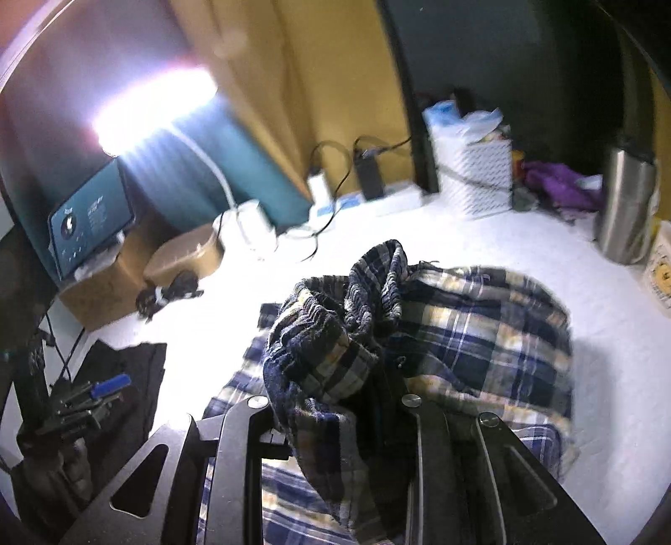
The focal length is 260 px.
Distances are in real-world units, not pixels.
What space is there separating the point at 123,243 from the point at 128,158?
167 mm

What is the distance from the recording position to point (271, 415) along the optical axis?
0.077 metres

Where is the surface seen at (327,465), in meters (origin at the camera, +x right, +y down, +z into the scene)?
(-0.001, 0.056, 0.067)

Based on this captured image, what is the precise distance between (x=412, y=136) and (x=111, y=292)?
61.3 cm

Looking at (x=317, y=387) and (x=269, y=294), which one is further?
(x=269, y=294)

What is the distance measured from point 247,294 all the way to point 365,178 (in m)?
0.250

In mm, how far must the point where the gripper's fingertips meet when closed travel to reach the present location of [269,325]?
169

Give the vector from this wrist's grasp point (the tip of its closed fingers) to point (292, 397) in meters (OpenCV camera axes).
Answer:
(-0.013, -0.003, -0.056)

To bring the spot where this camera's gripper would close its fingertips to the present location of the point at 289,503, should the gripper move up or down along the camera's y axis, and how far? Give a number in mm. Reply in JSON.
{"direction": "down", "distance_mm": 127}

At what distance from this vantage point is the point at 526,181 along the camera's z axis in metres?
0.329

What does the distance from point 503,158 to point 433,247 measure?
0.170 m

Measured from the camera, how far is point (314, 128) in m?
0.354

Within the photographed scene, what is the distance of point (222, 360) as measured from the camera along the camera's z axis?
10.97 inches

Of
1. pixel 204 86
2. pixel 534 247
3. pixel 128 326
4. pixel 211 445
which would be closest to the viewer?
pixel 211 445

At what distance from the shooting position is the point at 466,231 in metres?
0.314

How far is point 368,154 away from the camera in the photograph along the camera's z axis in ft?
1.176

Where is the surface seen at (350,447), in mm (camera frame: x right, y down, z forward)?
(6, 49, 68)

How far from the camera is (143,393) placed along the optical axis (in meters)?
0.247

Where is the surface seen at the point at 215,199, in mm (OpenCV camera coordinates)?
(-214, -161, 421)

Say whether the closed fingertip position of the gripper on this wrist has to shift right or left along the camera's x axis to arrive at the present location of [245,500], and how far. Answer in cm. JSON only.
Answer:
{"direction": "left", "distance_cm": 2.0}

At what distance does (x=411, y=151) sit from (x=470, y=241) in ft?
0.612

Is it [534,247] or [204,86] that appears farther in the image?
[534,247]

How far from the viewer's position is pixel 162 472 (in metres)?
0.042

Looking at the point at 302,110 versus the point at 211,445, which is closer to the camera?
the point at 211,445

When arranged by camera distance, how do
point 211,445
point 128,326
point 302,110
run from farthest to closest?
1. point 128,326
2. point 302,110
3. point 211,445

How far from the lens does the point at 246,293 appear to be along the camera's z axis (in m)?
0.358

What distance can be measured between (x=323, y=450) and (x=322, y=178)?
0.406 m
